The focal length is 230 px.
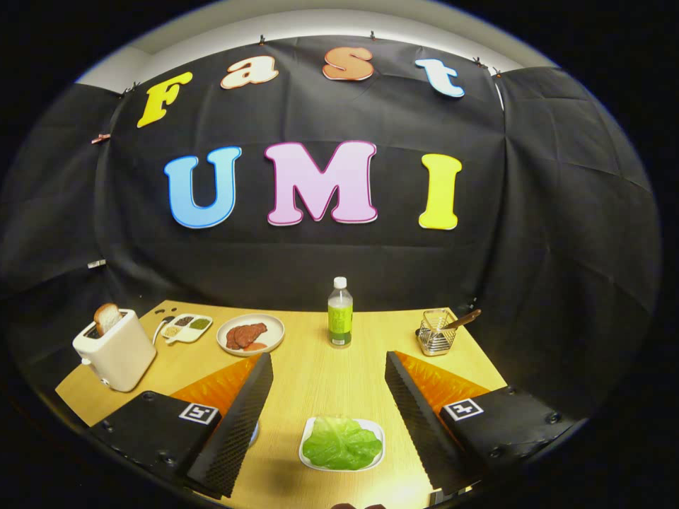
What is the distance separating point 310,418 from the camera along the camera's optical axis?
0.326 m

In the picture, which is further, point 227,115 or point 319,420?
point 227,115

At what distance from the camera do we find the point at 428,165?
71.9 cm

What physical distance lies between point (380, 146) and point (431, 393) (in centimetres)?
78.7

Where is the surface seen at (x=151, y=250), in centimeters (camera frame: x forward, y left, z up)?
(75.4, 80.5, 3.0)

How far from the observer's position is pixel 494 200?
765 millimetres

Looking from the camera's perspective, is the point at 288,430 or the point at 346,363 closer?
the point at 288,430

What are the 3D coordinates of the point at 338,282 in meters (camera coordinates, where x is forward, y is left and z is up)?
(0.529, 0.002, -0.074)

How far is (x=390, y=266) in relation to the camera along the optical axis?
0.806 meters

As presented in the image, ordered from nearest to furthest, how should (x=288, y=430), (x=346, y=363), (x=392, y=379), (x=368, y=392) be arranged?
(x=392, y=379) < (x=288, y=430) < (x=368, y=392) < (x=346, y=363)

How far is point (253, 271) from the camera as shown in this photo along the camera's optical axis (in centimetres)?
78.3

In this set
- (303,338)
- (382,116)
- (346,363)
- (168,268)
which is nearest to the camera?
(346,363)

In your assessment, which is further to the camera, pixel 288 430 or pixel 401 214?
pixel 401 214

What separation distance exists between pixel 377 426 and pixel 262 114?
3.372 feet

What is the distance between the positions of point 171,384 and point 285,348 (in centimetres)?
33.5

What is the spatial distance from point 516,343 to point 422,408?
1.007 meters

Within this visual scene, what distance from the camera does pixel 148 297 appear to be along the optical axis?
82.2cm

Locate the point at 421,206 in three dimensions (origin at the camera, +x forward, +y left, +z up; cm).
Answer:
(75.5, -28.3, 19.4)

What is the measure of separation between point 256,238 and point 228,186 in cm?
23.4

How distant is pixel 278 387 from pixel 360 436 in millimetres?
230

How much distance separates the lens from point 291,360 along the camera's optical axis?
1.686 ft

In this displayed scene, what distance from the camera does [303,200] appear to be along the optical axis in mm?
726

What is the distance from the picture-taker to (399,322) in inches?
27.76
